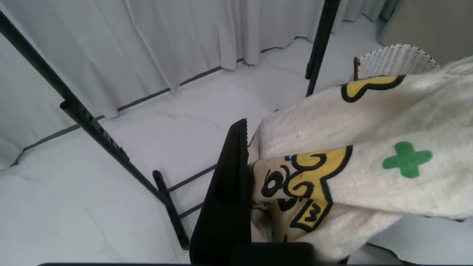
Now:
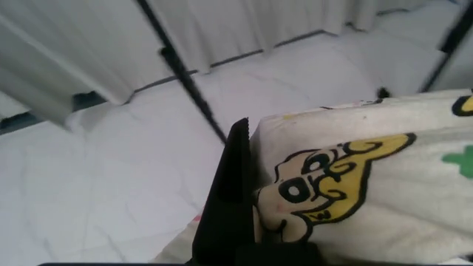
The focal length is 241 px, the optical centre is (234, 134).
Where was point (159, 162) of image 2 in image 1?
[70, 224]
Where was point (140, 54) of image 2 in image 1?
[29, 106]
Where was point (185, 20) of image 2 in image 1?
[83, 67]
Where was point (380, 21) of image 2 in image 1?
[264, 56]
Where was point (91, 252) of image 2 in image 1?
out of view
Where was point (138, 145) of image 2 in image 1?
[39, 211]
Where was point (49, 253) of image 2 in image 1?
out of view
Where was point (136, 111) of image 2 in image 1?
[30, 171]
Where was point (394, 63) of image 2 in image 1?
[281, 89]
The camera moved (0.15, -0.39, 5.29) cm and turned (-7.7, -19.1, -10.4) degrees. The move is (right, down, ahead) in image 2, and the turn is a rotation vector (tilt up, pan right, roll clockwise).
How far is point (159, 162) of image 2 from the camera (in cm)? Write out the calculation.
In image 1: (70, 224)
Lens distortion: small
With the camera's turn undone = (70, 224) rotated by (7.7, 19.1, 10.4) degrees = (164, 159)
Parallax in x = 164 - 159 = 5 px, too small to triangulate
Estimated depth ≈ 128.1 cm
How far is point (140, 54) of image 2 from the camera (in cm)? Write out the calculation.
In image 1: (29, 106)
Lens distortion: small
With the camera's turn undone = (29, 106) rotated by (7.7, 19.1, 10.4) degrees = (145, 56)
Parallax in x = 145 - 140 = 5 px, too small to triangulate
Estimated depth ≈ 136.5 cm
